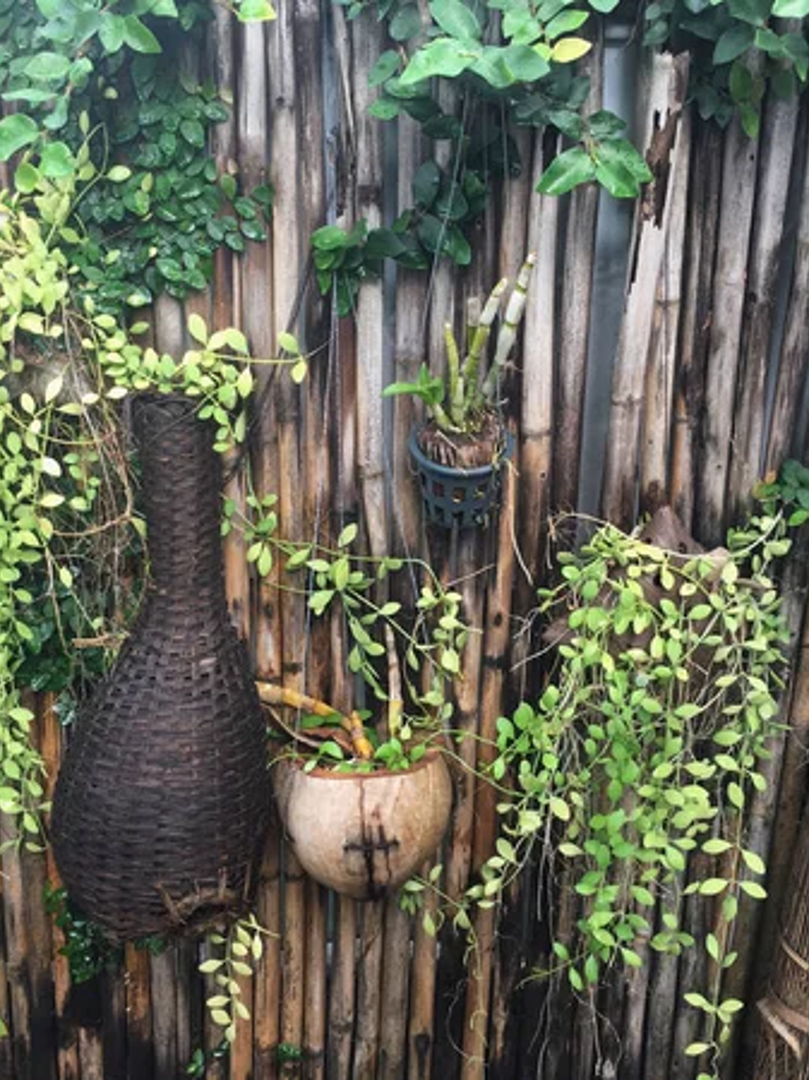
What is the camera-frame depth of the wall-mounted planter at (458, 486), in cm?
219.5
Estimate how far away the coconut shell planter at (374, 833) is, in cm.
230.5
